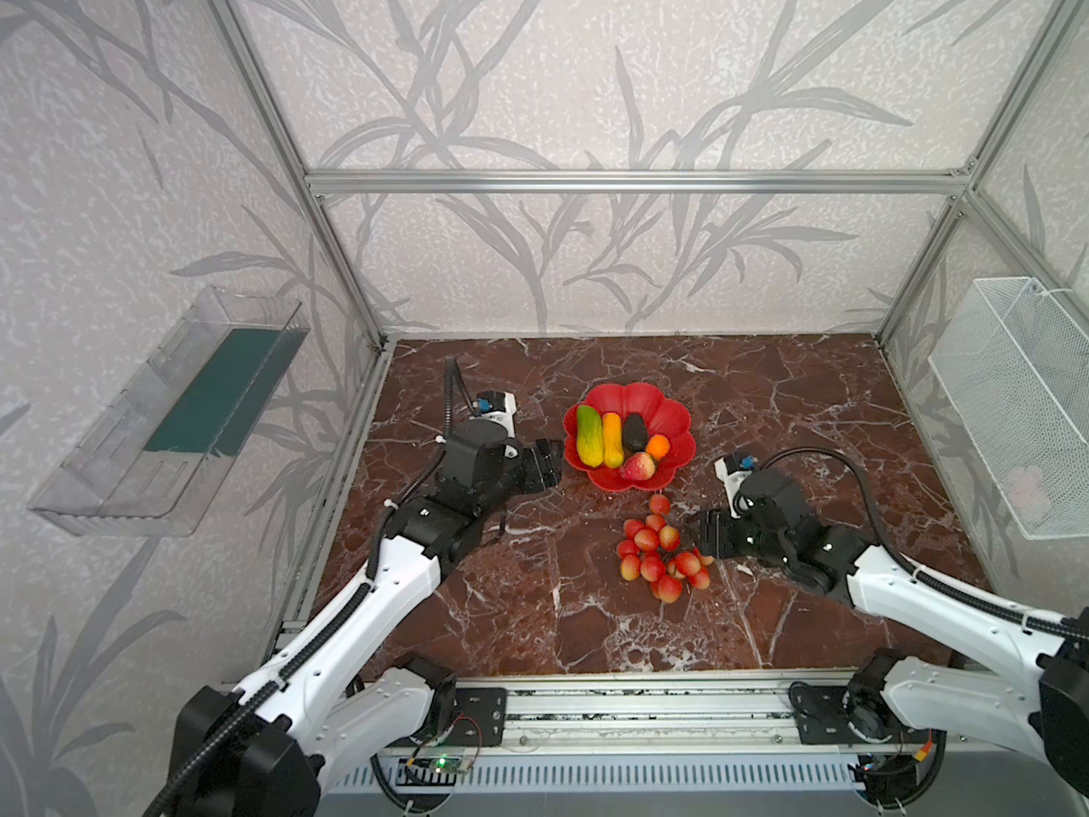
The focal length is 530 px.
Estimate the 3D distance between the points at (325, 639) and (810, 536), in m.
0.52
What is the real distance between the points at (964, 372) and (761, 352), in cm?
40.4
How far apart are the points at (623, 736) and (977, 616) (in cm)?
49.3
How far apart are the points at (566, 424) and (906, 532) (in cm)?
64.1
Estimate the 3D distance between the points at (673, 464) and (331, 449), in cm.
69.8
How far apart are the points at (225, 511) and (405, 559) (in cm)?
46.9
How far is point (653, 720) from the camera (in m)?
0.76
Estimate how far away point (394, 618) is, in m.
0.51
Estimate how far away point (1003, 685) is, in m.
0.53
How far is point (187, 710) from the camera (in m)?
0.40
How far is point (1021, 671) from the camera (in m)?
0.45
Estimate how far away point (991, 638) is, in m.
0.47
